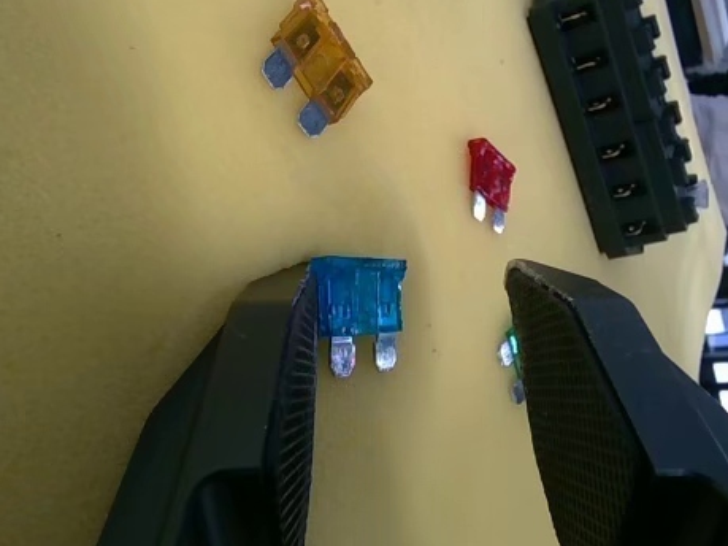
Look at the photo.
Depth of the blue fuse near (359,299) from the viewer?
The blue fuse near (359,299) sits 10.0 centimeters from the camera.
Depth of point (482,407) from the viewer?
Point (482,407) sits 13.1 centimeters from the camera.
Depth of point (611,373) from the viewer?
Point (611,373) sits 6.5 centimeters from the camera.
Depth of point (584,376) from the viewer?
Point (584,376) sits 6.8 centimeters from the camera.
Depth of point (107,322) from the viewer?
Point (107,322) sits 6.9 centimeters from the camera.
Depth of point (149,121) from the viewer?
Point (149,121) sits 7.7 centimeters from the camera.
